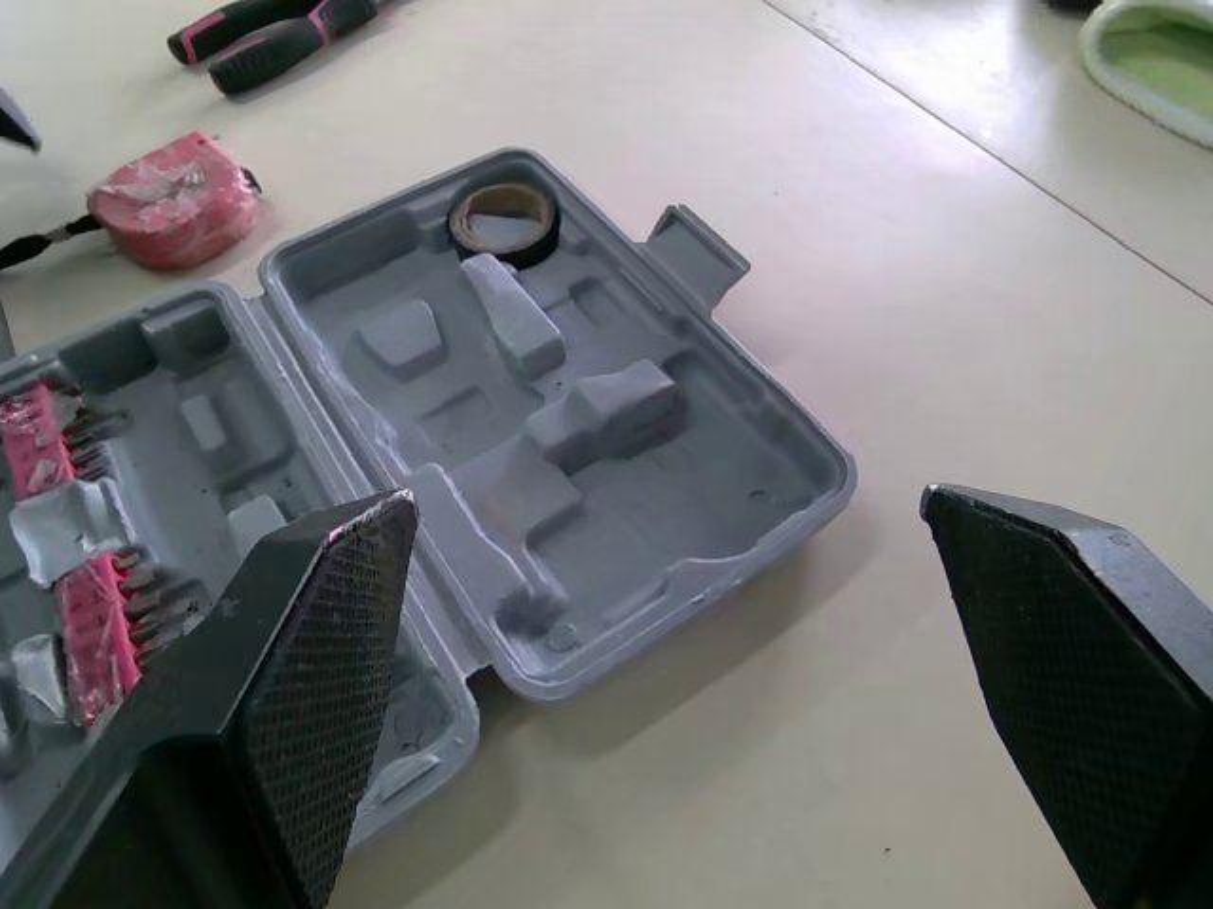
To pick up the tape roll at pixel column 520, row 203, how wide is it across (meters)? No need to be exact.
Approx. 0.04 meters

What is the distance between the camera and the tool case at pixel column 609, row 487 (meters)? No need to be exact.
Approx. 0.24 meters

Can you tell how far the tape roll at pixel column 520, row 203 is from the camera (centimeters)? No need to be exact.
Approx. 30 centimeters

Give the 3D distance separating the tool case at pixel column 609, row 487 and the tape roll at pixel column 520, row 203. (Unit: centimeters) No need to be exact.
Approx. 13 centimeters

